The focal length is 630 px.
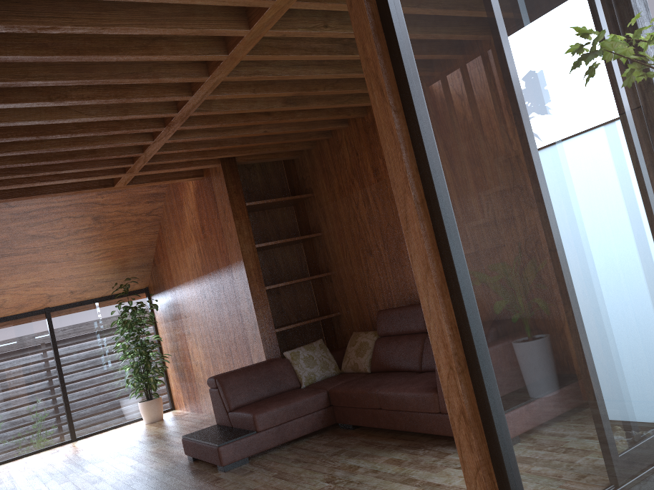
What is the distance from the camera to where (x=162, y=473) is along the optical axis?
4.63m

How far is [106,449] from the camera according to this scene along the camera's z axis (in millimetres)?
6252

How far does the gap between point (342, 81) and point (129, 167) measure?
1.88 meters

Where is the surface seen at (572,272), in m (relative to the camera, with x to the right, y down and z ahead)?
(0.70, 0.08, 1.80)

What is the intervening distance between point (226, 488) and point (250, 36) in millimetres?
2605

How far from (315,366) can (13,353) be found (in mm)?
3970

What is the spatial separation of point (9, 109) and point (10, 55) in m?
0.85

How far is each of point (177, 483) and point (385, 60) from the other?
3.22m

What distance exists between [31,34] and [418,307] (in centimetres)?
298

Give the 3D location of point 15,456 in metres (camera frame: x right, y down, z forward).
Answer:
(-3.40, 2.31, 7.01)

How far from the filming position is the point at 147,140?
4.40 meters

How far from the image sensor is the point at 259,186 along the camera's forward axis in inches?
242

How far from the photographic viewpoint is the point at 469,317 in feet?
7.08

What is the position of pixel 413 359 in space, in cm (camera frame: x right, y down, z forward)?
(61, 81, 447)

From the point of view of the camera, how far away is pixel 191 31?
2.86 m

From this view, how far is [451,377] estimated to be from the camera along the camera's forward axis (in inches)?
86.2

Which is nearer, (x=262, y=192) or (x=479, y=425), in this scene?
(x=479, y=425)

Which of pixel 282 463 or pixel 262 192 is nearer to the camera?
pixel 282 463

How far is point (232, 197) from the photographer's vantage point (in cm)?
553

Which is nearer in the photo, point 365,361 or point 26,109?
point 26,109

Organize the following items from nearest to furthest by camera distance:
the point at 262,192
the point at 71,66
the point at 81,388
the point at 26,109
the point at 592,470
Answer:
the point at 592,470
the point at 71,66
the point at 26,109
the point at 262,192
the point at 81,388

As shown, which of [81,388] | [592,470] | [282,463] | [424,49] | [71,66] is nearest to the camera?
[592,470]

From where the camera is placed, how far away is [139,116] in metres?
3.83
